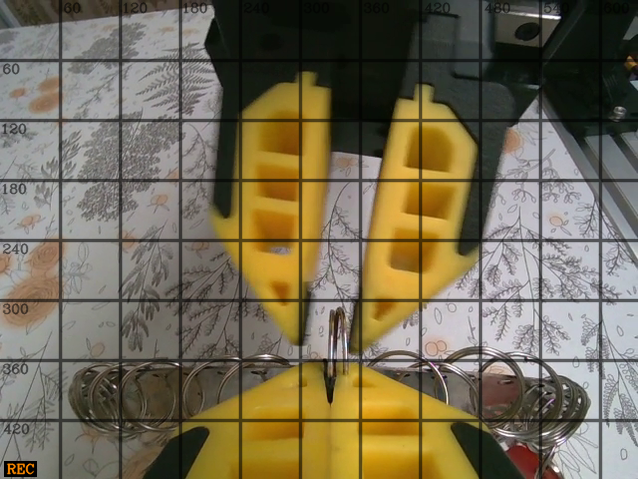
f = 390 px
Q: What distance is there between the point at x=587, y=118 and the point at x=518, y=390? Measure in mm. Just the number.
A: 270
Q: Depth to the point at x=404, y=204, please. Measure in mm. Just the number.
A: 94
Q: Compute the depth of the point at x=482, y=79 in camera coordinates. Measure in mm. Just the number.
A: 91
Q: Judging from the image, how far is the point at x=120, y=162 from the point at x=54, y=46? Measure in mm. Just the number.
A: 310
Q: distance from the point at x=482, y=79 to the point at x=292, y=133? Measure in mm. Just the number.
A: 47
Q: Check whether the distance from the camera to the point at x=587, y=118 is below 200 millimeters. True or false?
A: False
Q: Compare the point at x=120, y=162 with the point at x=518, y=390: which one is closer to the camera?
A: point at x=518, y=390
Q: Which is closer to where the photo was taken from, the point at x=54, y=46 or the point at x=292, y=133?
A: point at x=292, y=133
